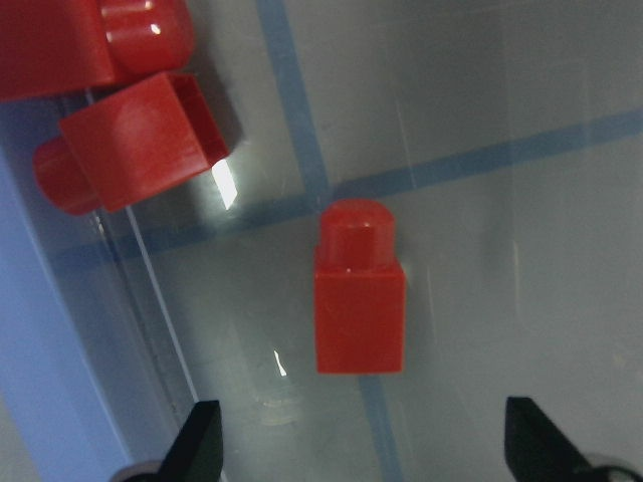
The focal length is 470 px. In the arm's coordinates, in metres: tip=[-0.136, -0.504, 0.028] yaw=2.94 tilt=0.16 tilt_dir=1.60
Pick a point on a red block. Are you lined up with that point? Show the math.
Red block: pixel (361, 300)
Spot straight below the gripper: (349, 346)
Offset right in the picture ≈ 0.000 m
Offset up in the picture ≈ 0.038 m
Picture right, in the arm's axes = (cos(yaw), sin(yaw)) = (cos(2.94), sin(2.94)) = (-0.980, 0.200)
Picture up, in the arm's axes = (-sin(yaw), cos(yaw)) = (-0.200, -0.980)
Move = offset right * picture right + offset up * picture up = 0.000 * (-0.980, 0.200) + 0.038 * (-0.200, -0.980) = (-0.008, -0.037) m
Target = tip + move = (-0.136, -0.504) + (-0.008, -0.037) = (-0.144, -0.541) m
Distance to move = sqrt((-0.008)^2 + (-0.037)^2) = 0.038 m
Lined up (within 0.02 m)? 0.038 >= 0.02, so no
